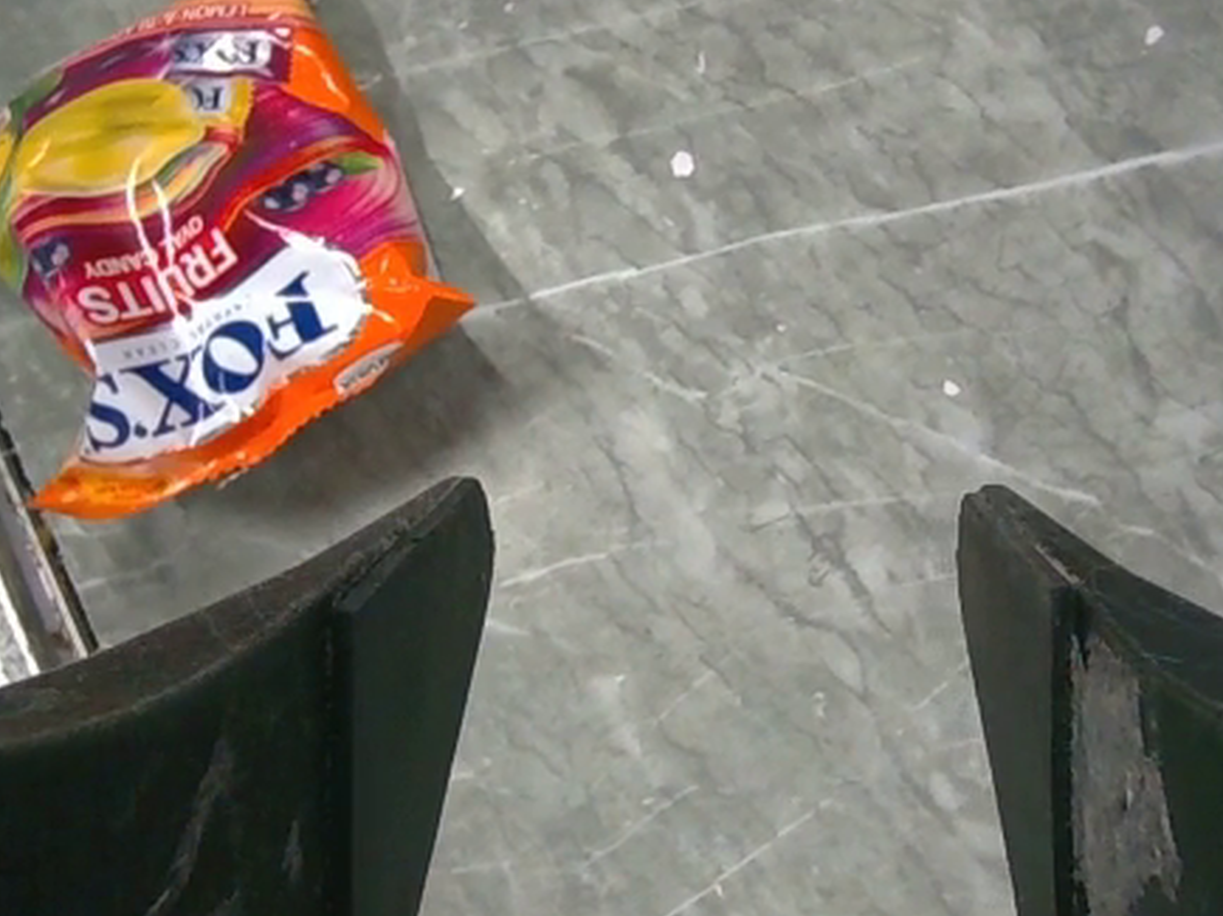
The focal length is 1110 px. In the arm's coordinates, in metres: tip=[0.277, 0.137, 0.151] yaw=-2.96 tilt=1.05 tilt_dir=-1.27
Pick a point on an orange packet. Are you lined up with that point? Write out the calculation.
Orange packet: pixel (190, 195)
Where the gripper would land if lowered vertically: (863, 519)
Offset right in the image ≈ -0.178 m
Offset up in the image ≈ 0.087 m
Image right, in the arm's axes = (cos(yaw), sin(yaw)) = (cos(-2.96), sin(-2.96)) = (-0.984, -0.181)
Image up, in the arm's axes = (-sin(yaw), cos(yaw)) = (0.181, -0.984)
Move = offset right · image right + offset up · image up = -0.178 · (-0.984, -0.181) + 0.087 · (0.181, -0.984) = (0.191, -0.053) m
Goal = tip + move = (0.277, 0.137) + (0.191, -0.053) = (0.468, 0.084) m
Length of the move = √(0.191² + (-0.053)²) = 0.198 m
Lined up (within 0.02 m)? 0.198 ≥ 0.02, so no
